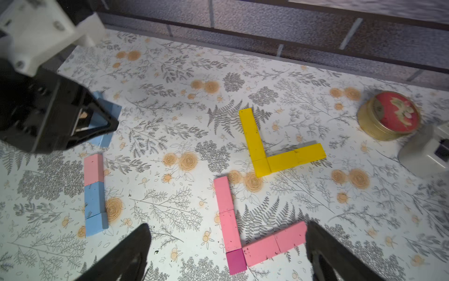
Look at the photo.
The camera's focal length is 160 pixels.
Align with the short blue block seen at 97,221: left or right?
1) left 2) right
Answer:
1)
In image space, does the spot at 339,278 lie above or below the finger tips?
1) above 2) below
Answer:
2)
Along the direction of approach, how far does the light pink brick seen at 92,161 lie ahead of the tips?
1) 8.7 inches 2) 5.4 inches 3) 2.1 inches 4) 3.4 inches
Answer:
1)
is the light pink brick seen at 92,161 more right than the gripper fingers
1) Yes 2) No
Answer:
2)
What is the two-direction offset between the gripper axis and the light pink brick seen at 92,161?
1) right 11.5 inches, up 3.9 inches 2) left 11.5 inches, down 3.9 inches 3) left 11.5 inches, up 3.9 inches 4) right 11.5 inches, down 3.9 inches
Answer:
2)
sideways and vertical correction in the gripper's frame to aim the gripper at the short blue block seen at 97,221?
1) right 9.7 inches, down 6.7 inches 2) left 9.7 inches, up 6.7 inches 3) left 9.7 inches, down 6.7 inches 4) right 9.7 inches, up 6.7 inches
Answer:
3)
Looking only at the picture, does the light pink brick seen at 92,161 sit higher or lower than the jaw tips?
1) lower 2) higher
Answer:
2)
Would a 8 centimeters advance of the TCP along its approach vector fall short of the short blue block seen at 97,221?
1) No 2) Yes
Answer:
2)
